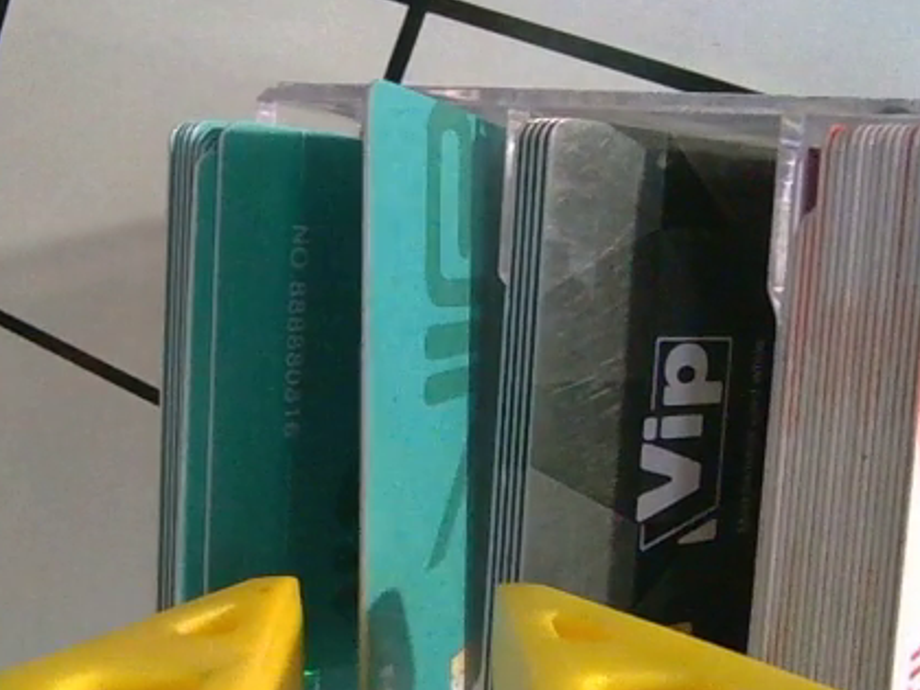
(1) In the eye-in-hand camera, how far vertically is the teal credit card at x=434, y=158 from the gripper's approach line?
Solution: Estimate: 0.044m up.
